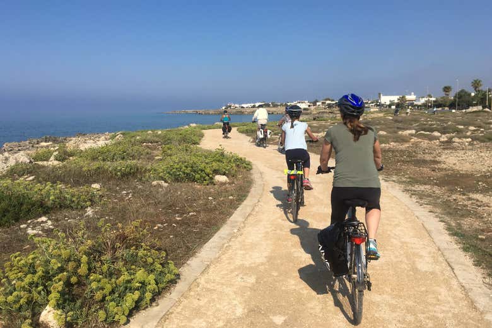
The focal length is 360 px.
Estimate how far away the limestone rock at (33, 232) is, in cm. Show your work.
Endpoints: (26, 232), (42, 233)
Actual size: about 28.0 cm
Size in pixels = sqrt((42 - 26)^2 + (233 - 232)^2) = 16 px
Depth = focal length * actual size / size in pixels = 360 * 28.0 / 16 = 630.0 cm
